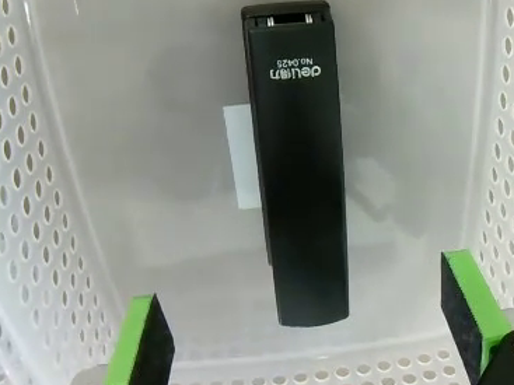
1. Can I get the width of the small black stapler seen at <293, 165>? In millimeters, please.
about 30 mm
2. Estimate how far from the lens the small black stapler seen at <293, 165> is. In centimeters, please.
about 17.7 cm
